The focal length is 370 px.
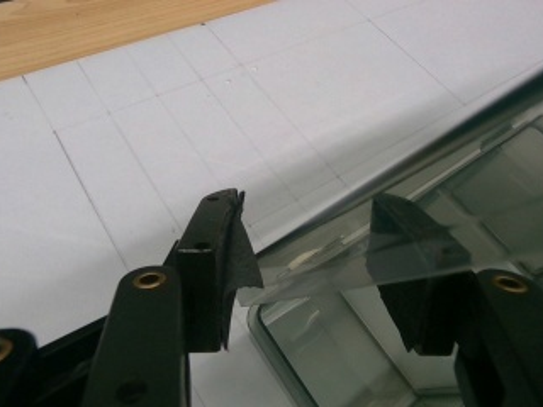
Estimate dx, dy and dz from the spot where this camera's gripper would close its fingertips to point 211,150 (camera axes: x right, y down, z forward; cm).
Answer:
(-5.2, -4.6, 15.0)

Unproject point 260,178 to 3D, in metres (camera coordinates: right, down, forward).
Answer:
(-0.008, -0.017, 0.259)

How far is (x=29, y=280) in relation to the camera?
0.543 feet

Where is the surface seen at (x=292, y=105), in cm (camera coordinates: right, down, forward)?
(1.7, -7.8, 29.4)

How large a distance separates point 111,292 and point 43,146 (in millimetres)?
103

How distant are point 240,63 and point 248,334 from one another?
0.217 m

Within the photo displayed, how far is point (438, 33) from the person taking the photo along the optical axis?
1.201 ft

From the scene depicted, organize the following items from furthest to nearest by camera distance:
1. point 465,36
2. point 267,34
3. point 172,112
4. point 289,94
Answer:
point 465,36 → point 267,34 → point 289,94 → point 172,112

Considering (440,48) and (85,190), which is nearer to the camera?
(85,190)

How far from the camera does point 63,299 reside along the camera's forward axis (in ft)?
0.549

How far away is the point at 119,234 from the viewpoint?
20.5cm

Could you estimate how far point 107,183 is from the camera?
0.224m

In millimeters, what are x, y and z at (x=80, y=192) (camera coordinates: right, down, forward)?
(-110, -6, 211)

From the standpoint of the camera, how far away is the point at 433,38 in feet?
1.184

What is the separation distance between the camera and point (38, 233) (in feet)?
0.597

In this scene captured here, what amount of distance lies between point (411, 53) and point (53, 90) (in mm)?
303

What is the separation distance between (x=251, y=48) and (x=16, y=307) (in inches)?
10.21

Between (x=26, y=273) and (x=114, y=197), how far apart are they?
6.7 cm

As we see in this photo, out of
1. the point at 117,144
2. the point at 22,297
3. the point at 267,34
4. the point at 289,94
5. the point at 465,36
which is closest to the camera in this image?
the point at 22,297

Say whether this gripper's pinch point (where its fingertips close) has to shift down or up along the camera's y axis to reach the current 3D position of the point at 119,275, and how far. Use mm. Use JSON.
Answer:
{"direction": "down", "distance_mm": 30}

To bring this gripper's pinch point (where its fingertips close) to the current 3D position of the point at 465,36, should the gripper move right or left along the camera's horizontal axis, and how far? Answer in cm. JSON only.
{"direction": "right", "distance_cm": 18.6}

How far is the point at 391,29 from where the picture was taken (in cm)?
35.9

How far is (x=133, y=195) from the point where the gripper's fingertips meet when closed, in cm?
15.0

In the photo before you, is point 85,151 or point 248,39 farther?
point 248,39

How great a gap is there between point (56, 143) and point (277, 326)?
0.572 feet

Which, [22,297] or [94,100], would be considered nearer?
[22,297]

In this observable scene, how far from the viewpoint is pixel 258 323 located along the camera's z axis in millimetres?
210
